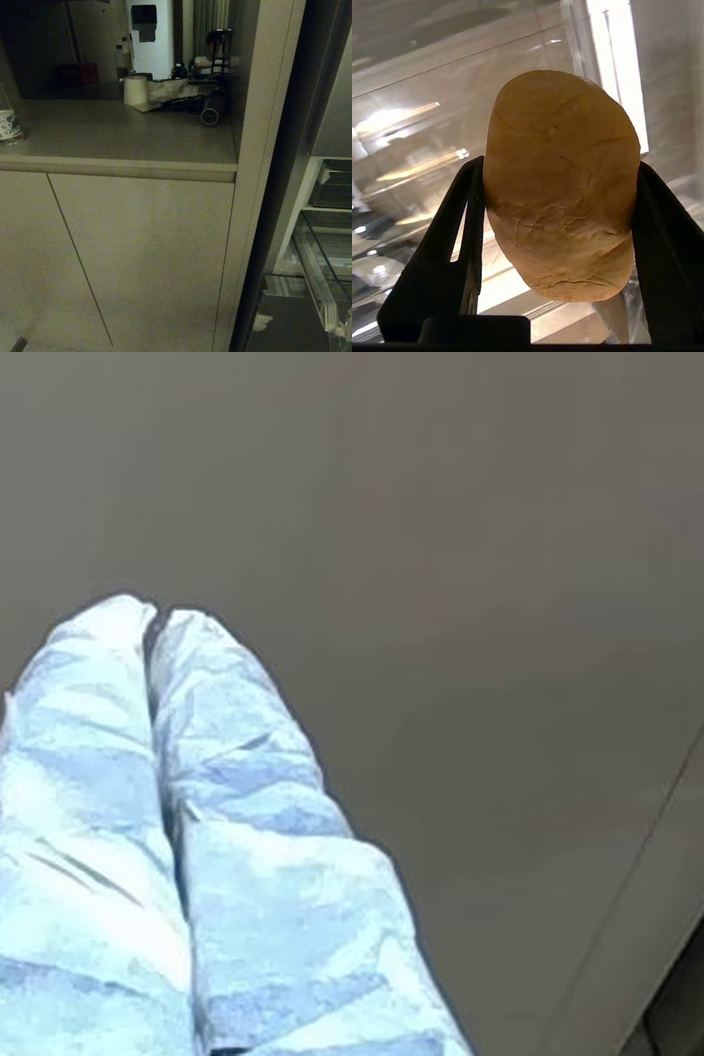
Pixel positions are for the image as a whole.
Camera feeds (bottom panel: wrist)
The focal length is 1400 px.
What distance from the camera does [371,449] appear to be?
2.184 feet

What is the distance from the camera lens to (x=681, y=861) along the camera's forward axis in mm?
988

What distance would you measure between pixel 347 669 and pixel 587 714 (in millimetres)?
149

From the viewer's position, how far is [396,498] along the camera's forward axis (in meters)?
0.693

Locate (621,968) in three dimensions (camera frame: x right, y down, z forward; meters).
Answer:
(0.186, 0.191, 1.092)

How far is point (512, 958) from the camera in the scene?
106.0 centimetres

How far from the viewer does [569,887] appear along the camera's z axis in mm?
993

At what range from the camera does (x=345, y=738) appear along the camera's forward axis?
0.828 m

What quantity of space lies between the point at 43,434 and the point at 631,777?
0.438m

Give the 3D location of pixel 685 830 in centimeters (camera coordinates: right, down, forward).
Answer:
(20.1, 7.9, 96.0)

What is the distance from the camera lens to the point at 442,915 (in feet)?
3.269

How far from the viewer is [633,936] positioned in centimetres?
105.9

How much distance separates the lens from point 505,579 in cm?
74.8

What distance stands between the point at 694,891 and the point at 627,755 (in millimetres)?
177

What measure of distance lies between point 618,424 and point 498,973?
0.509 meters

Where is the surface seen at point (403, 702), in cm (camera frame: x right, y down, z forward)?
(2.4, -0.3, 81.3)
